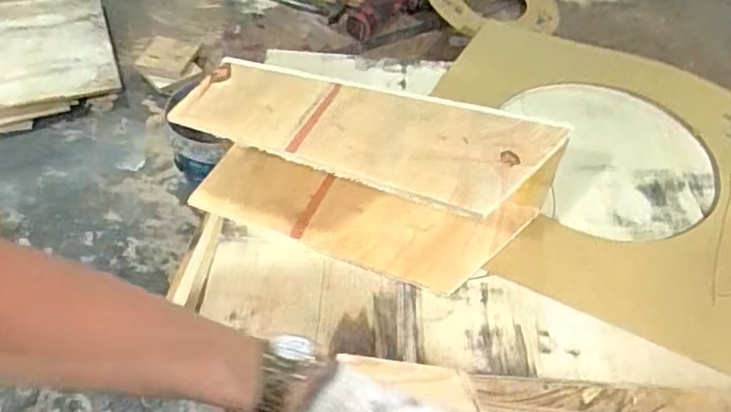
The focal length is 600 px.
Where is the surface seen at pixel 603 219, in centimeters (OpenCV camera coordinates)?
(28.3, 1.6, 70.8)

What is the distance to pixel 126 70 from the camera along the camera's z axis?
2.104 m

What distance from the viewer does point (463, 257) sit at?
66.7 centimetres

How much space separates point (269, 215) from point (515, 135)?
0.297m

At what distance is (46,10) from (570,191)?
211.9 cm

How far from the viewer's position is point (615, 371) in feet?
1.960

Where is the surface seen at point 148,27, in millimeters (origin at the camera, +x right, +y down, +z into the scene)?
(-908, -746, 2489)

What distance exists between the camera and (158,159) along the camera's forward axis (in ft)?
6.008

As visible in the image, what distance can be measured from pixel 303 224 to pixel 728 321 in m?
0.471

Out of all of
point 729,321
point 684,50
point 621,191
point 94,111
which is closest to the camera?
point 729,321

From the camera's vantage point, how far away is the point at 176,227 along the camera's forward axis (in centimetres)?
167.6

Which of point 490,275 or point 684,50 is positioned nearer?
point 490,275

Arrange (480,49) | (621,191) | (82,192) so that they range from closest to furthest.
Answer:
(621,191)
(480,49)
(82,192)

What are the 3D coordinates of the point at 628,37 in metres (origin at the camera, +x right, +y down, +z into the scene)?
(0.454, -0.290, 1.026)

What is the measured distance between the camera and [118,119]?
1978 millimetres

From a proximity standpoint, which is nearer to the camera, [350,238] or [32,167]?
[350,238]

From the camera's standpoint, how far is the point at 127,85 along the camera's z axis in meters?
2.101

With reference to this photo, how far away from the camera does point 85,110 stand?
1.990 m

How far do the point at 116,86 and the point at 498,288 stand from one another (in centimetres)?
180.6

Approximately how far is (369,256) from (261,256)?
12.4 cm

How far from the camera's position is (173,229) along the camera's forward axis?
1675 mm

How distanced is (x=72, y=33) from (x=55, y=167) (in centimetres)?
57.4
